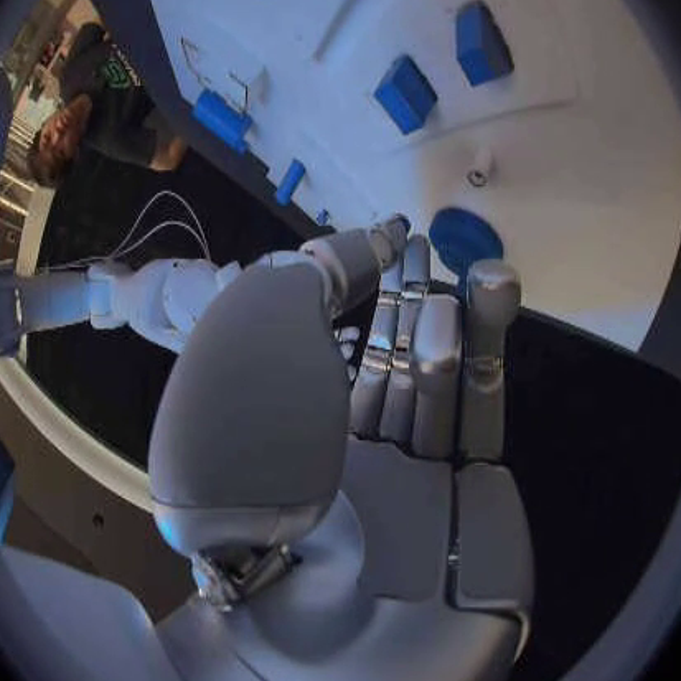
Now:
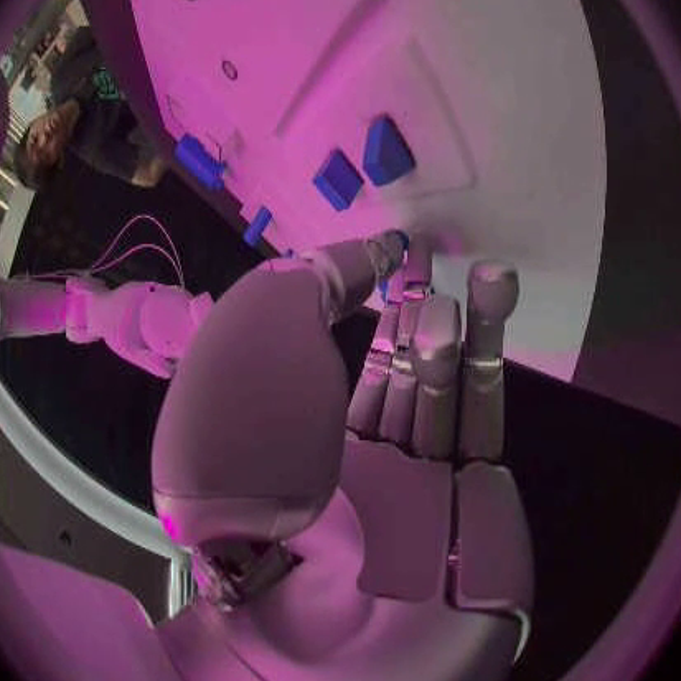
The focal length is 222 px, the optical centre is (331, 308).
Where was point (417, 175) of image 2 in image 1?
[511, 82]
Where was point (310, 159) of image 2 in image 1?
[363, 80]
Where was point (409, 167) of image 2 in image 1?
[507, 69]
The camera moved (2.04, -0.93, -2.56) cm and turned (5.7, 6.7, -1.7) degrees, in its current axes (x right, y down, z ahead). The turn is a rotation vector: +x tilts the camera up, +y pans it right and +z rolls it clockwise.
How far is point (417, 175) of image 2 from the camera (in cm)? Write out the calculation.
Match in image 1: (511, 82)
Lens distortion: too large to triangulate
Depth ≈ 8.6 cm
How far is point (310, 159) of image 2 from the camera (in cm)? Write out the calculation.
Match in image 1: (363, 80)
Lens distortion: too large to triangulate
Depth ≈ 12.6 cm
